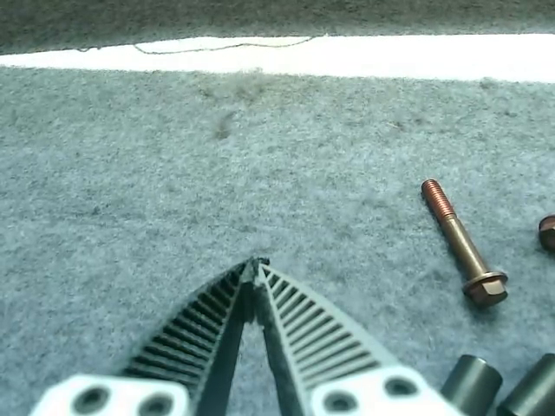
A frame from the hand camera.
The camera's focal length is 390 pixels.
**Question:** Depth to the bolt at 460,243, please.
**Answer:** 20.1 centimetres

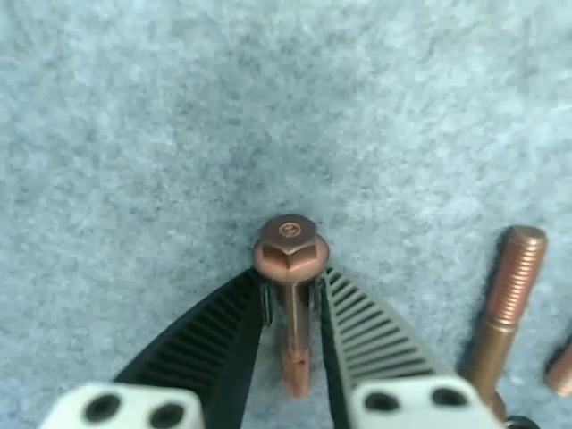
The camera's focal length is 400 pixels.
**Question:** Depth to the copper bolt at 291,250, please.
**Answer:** 9.7 centimetres

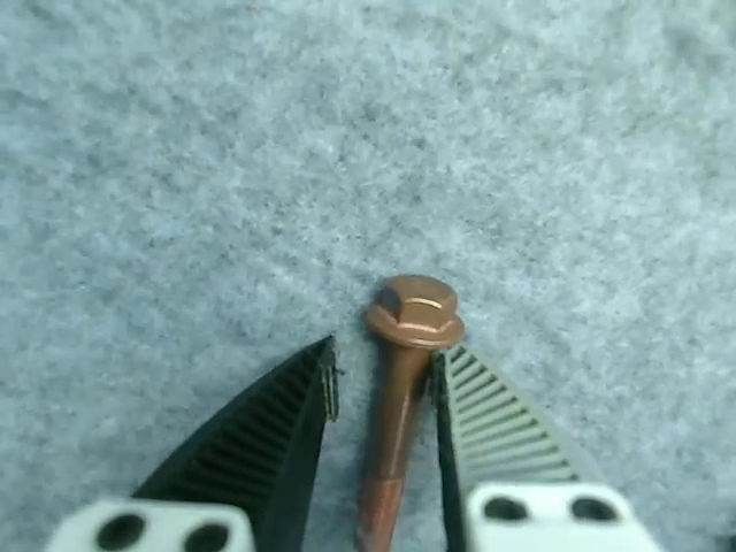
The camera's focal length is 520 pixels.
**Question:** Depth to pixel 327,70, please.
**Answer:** 10.5 centimetres

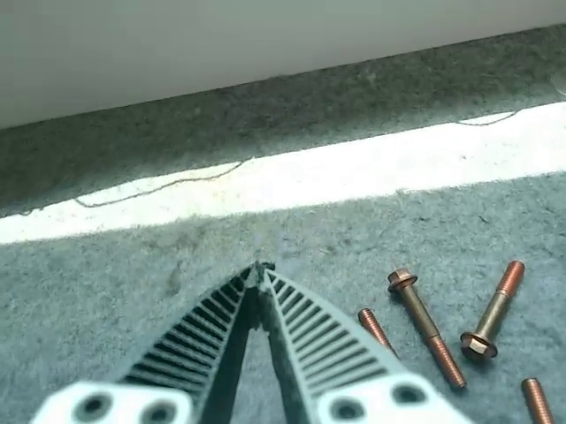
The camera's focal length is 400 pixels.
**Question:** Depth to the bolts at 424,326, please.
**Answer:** 24.7 centimetres

